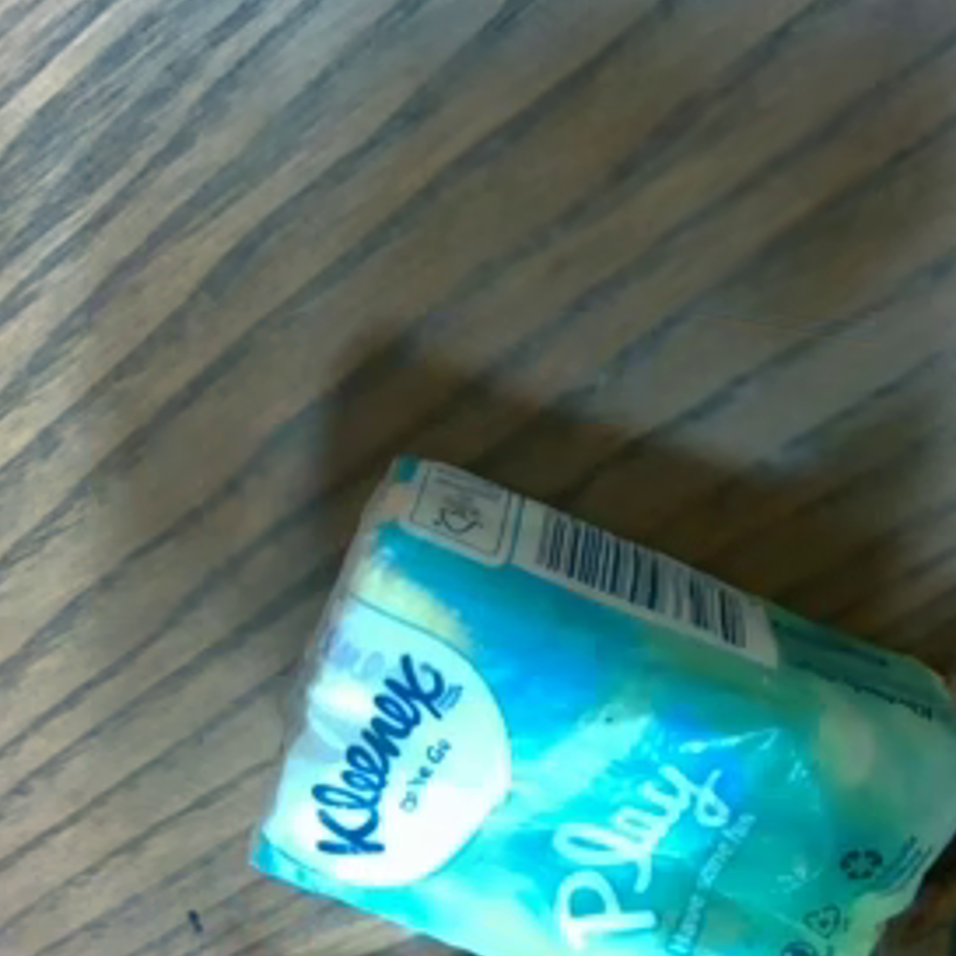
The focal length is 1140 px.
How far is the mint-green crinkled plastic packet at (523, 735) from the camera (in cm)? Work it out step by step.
Physical span ≈ 7.4 cm
Edges: (314, 652), (912, 891)
Span in pixels = sqrt((912 - 314)^2 + (891 - 652)^2) = 644 px
Distance = focal length * physical span / span in pixels = 1140 * 7.4 / 644 = 13.1 cm
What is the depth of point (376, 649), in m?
0.128
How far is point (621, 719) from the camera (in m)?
0.125
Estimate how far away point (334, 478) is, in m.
0.149
